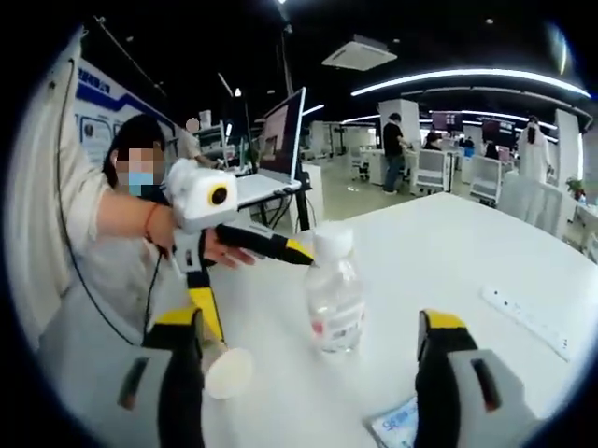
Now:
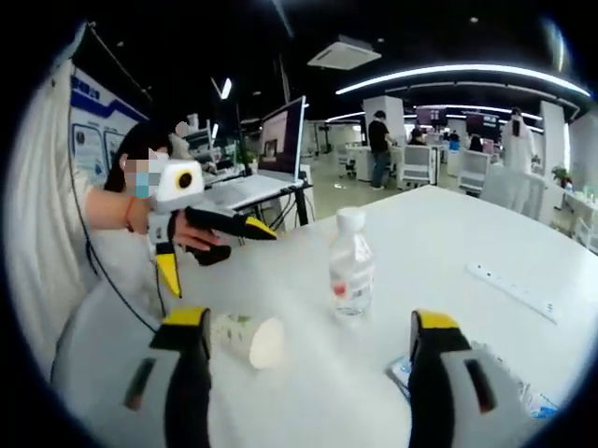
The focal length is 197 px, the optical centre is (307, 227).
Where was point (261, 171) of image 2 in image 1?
[260, 170]
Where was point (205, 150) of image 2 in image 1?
[217, 147]
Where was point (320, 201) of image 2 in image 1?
[330, 203]
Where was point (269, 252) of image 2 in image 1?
[259, 261]
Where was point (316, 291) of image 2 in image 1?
[301, 314]
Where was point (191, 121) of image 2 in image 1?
[202, 118]
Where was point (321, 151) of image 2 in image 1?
[336, 153]
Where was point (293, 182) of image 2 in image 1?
[289, 183]
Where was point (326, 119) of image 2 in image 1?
[342, 120]
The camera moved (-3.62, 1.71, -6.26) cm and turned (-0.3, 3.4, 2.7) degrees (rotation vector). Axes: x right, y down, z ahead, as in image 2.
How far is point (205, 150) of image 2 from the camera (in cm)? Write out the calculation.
In image 1: (217, 147)
Lens distortion: too large to triangulate
Depth by eye ≈ 419.5 cm
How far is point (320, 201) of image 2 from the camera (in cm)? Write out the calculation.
In image 1: (330, 203)
Lens distortion: small
Corrected for the turn = (330, 203) rotated by (0.3, -3.4, -2.7) degrees = (317, 201)
Disparity in x = 317 − 320 = -3 px, too small to triangulate
Depth by eye ≈ 323.5 cm
